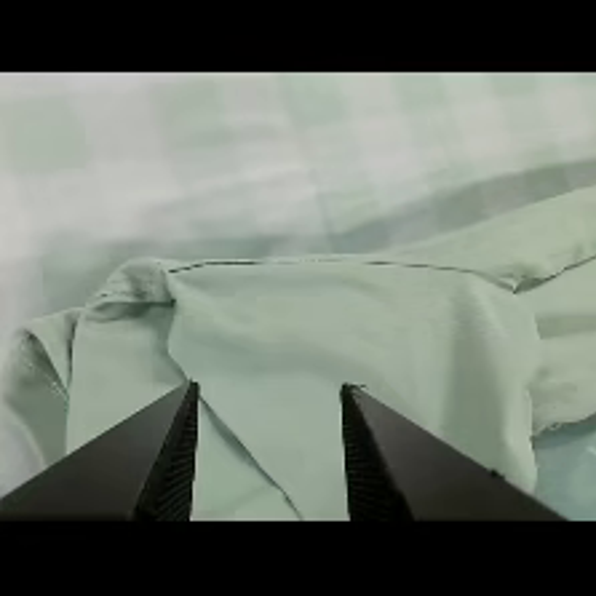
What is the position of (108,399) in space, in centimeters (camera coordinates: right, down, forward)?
(-8.9, 4.8, 29.9)

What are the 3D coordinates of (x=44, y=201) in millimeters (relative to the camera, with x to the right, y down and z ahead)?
(-123, -47, 308)

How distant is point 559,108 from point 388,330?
227mm

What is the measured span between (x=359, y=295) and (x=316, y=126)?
103 millimetres

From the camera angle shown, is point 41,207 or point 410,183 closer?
point 41,207

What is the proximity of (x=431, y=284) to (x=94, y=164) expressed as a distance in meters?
0.199

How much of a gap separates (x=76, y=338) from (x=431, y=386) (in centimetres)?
19.5

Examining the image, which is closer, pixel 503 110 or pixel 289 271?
pixel 289 271

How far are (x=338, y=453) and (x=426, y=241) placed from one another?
140 millimetres

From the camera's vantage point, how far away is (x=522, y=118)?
446 mm

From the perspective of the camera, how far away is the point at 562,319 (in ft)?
1.381

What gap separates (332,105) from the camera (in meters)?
0.386

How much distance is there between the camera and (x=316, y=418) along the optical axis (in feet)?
1.101

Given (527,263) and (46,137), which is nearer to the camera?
(46,137)

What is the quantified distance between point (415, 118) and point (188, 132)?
0.490 feet

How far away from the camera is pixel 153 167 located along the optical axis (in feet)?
1.094

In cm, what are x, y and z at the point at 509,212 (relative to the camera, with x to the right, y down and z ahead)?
(13.7, -5.6, 42.3)

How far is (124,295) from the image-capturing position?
1.021ft

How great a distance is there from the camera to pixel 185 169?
1.116 feet

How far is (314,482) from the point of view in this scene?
329 mm

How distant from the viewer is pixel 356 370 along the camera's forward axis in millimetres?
348
